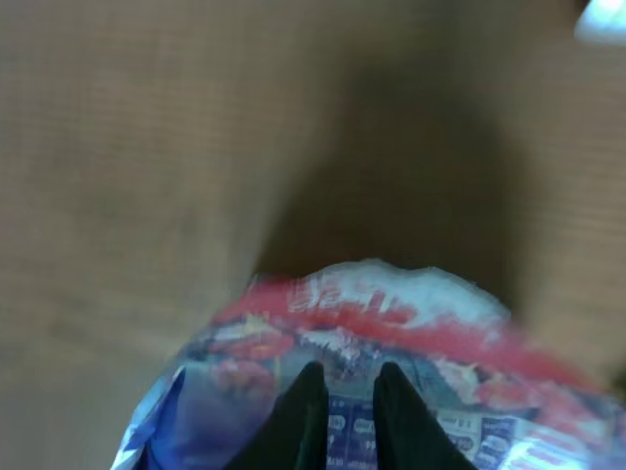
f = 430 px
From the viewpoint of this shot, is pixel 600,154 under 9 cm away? No
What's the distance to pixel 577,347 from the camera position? 19.6 cm
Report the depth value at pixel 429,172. 20.0 cm
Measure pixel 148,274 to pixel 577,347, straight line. 21.4 cm
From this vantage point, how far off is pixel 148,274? 21.5 cm
